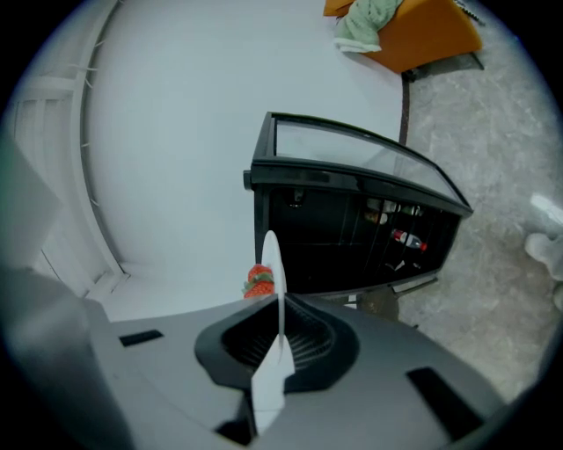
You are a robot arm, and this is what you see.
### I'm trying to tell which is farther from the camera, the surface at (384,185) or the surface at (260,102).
The surface at (260,102)

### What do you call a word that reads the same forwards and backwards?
It is called a palindrome.

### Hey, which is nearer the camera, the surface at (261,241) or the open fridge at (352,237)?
The surface at (261,241)

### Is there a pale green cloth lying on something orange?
Yes, there is

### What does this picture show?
A sideways wide-angle view shows a grey gripper with a red strawberry-like object near its tip, in front of a black cabinet standing against a white wall.

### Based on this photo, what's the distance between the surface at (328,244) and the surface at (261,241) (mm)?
459 mm

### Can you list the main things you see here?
Black cabinet, red strawberry-like object, orange furniture, green cloth, grey gripper

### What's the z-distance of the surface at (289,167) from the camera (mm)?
204 mm

